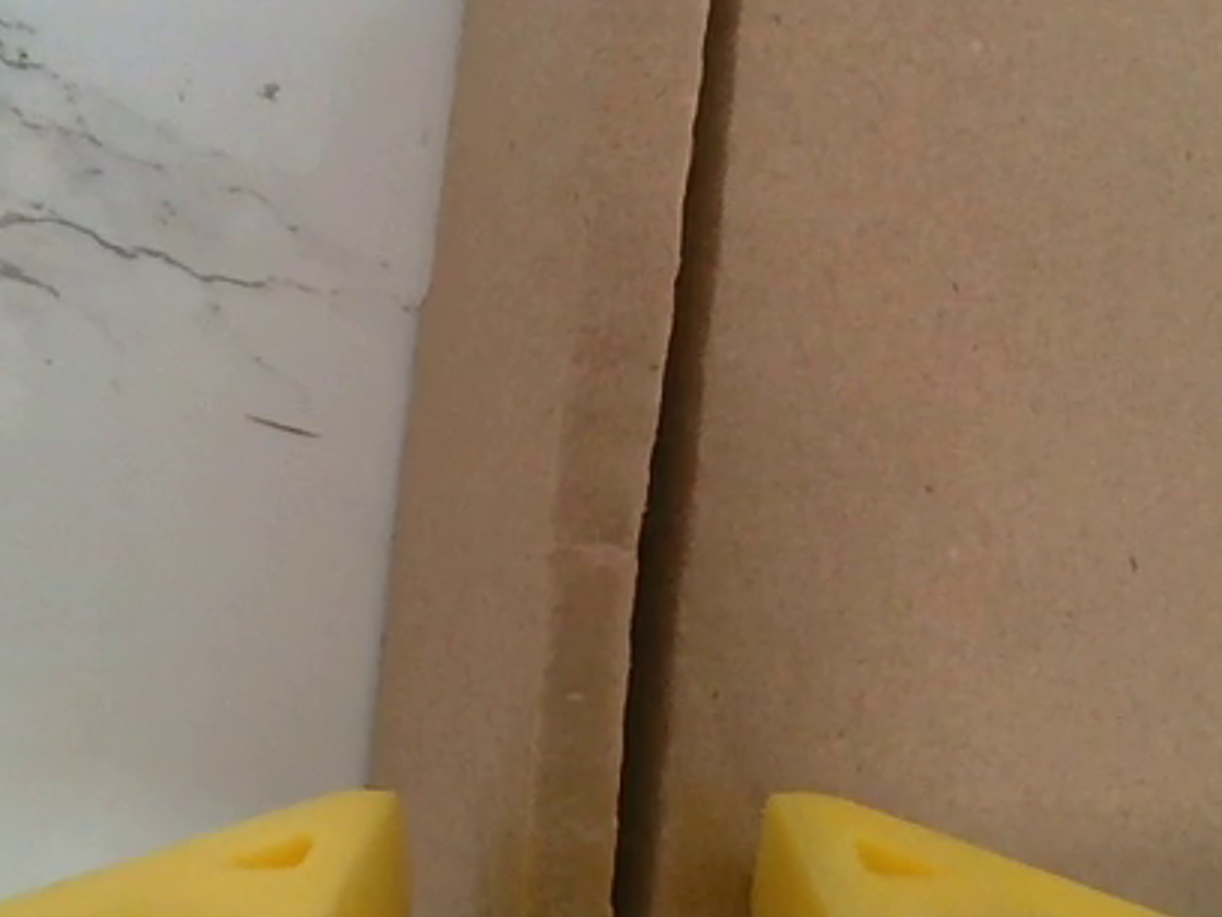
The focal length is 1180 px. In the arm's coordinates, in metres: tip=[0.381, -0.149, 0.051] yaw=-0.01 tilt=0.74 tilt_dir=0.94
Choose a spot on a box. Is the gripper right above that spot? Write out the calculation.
Box: pixel (974, 400)
Going straight down, the gripper lands at: (585, 858)
Error right in the picture ≈ 0.034 m
Error up in the picture ≈ 0.039 m
Picture right, in the arm's axes = (cos(yaw), sin(yaw)) = (cos(-0.01), sin(-0.01)) = (1.000, -0.010)
Picture up, in the arm's axes = (-sin(yaw), cos(yaw)) = (0.010, 1.000)
Move = error right × picture right + error up × picture up = 0.034 × (1.000, -0.010) + 0.039 × (0.010, 1.000) = (0.034, 0.039) m
Target = tip + move = (0.381, -0.149) + (0.034, 0.039) = (0.415, -0.110) m
Length of the move = √(0.034² + 0.039²) = 0.052 m
Lined up (within 0.02 m)? 0.052 ≥ 0.02, so no
